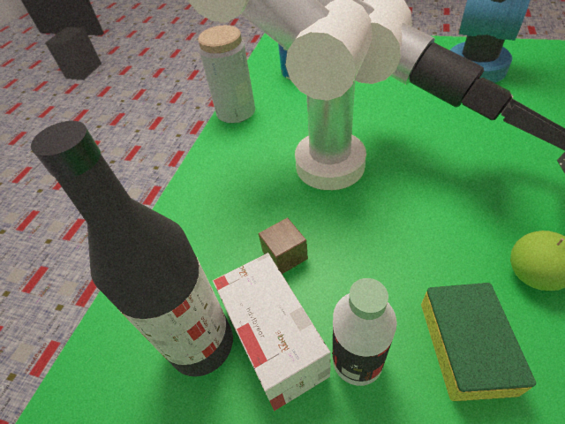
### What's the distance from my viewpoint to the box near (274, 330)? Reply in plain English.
35.9 centimeters, roughly.

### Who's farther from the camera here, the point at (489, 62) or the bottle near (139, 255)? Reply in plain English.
The point at (489, 62), I'd say.

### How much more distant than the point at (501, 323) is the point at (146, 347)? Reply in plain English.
Just about 6.0 centimeters.

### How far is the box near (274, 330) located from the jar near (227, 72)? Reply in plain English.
That's roughly 44.0 centimeters.

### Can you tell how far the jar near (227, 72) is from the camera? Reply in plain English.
Depth: 61.9 centimeters.

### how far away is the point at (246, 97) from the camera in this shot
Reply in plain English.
Somewhere near 67.0 centimeters.

